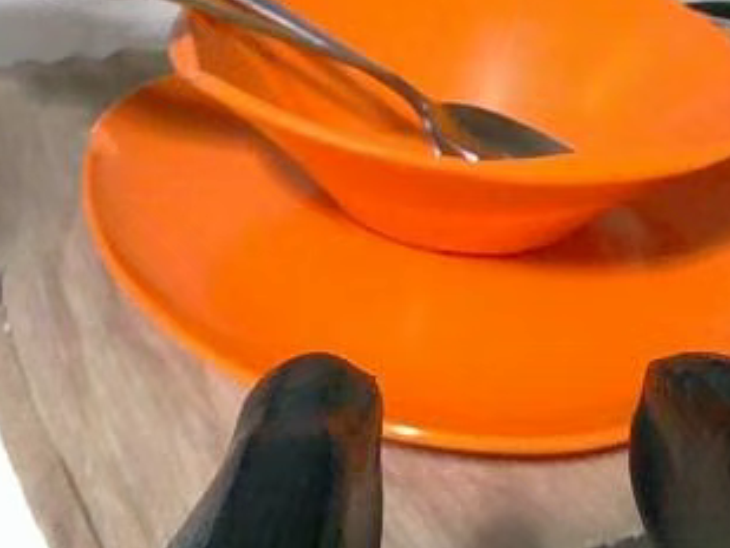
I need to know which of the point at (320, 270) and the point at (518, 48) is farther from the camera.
point at (518, 48)

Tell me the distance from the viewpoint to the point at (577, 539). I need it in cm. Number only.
19.2

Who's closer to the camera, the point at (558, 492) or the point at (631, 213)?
point at (558, 492)

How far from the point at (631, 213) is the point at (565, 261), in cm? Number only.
3.8

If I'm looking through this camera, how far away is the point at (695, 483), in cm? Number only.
8.5

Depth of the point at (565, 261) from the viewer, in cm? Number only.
28.3

